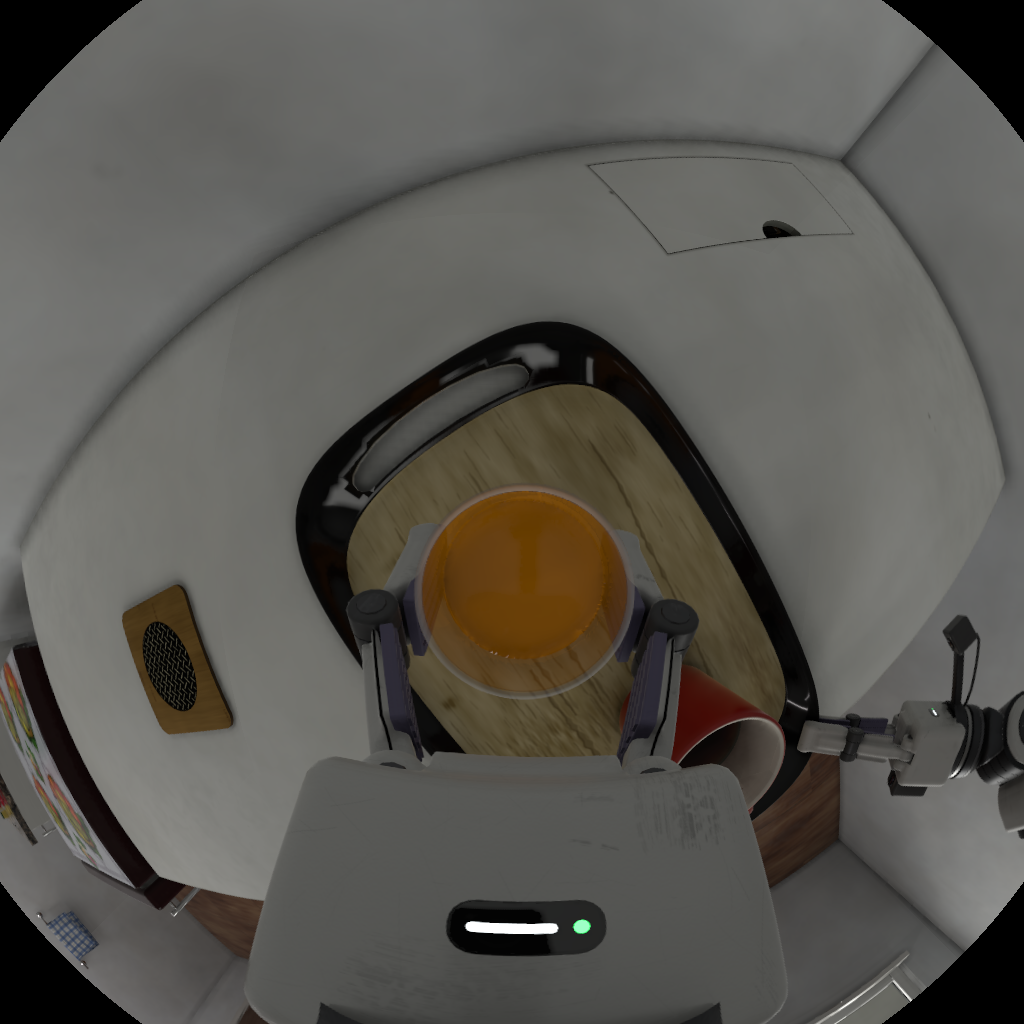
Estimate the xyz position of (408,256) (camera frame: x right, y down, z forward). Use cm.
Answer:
(-8.8, -21.7, 26.4)

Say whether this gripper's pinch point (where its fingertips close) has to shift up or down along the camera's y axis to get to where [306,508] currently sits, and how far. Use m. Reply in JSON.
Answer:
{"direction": "up", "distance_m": 0.024}

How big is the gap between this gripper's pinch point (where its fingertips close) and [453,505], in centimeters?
12.4

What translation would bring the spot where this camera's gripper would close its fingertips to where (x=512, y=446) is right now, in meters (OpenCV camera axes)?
(-0.004, -0.065, 0.115)

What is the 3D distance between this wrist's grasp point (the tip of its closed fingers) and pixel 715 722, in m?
0.125

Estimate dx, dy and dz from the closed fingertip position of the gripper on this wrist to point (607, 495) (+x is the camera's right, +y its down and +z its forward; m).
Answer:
(0.059, -0.033, 0.113)

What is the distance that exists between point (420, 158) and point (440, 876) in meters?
0.431

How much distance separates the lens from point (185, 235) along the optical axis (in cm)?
17.6

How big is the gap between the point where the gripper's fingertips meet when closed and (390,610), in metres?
0.053

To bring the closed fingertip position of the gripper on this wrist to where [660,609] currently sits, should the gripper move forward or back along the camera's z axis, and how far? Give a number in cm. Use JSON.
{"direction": "back", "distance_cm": 3.6}

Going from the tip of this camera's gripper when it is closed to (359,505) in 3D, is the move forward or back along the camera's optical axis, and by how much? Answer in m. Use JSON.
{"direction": "forward", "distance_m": 0.109}

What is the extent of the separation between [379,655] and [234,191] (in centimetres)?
36.6

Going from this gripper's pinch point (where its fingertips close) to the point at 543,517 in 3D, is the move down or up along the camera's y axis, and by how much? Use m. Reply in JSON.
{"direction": "up", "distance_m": 0.020}

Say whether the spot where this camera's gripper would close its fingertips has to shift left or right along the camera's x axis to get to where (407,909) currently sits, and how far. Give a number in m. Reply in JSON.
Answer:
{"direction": "left", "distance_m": 0.017}

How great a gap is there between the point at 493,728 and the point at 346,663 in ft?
0.382

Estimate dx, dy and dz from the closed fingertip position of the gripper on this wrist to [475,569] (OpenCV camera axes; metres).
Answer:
(-0.017, -0.002, -0.004)

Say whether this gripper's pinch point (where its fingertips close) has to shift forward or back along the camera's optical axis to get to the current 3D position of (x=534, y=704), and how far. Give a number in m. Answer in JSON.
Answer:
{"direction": "forward", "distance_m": 0.105}

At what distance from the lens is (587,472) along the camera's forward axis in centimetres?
24.8

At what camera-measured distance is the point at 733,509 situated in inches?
9.01

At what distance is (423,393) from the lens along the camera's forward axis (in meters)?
0.222
